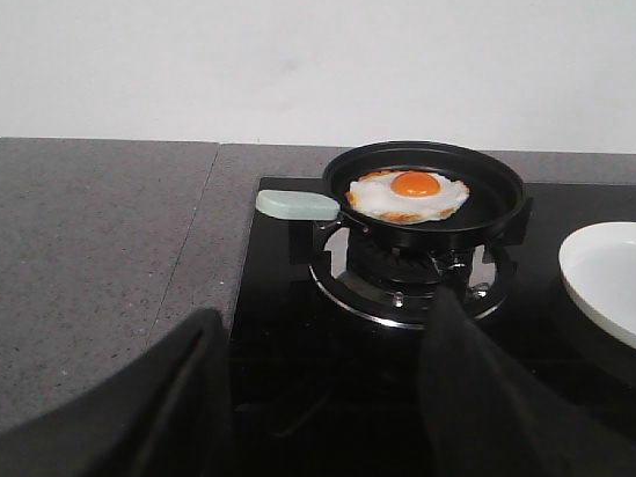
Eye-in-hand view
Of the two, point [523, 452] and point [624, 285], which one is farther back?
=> point [624, 285]
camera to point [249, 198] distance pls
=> 61.9 cm
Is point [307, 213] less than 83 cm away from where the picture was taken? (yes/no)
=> yes
